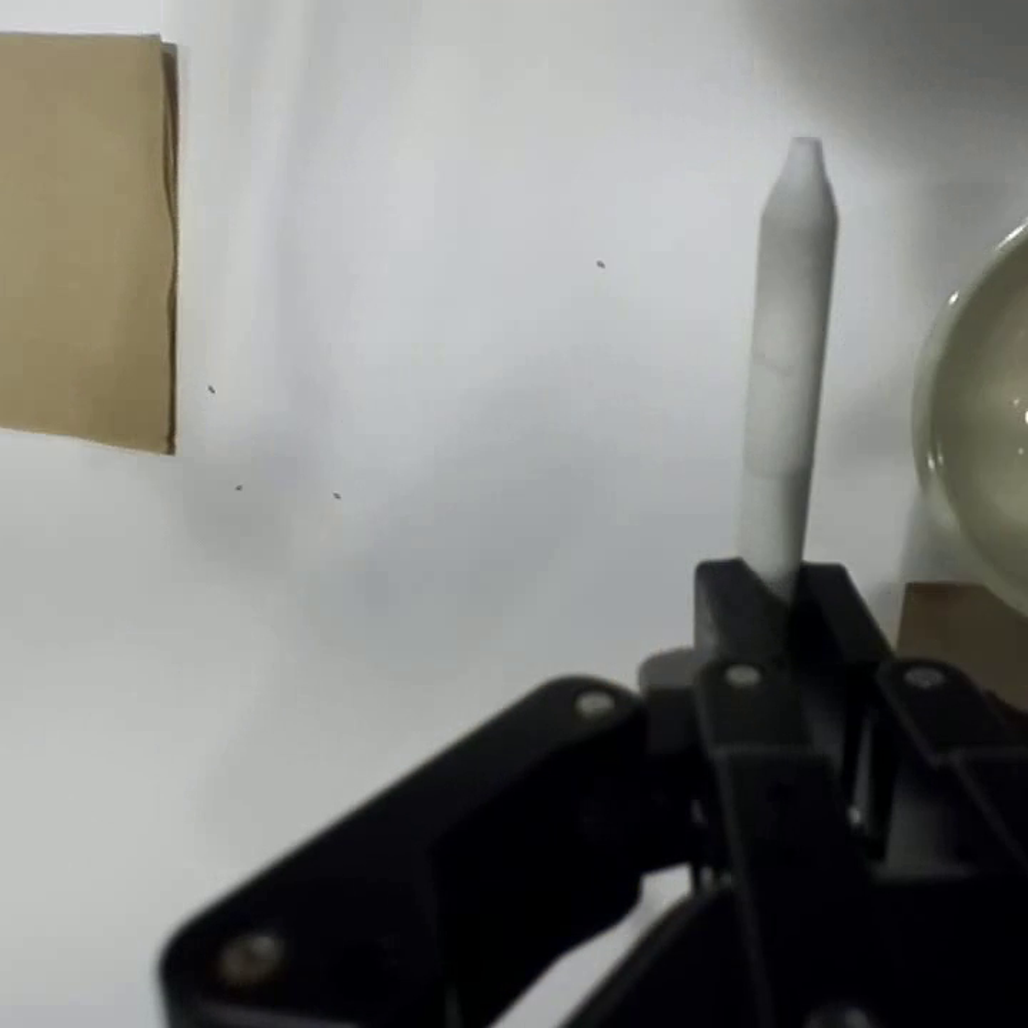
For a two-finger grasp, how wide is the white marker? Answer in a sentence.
That'd be about 10 millimeters.

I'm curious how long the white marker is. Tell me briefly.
Somewhere around 66 millimeters.

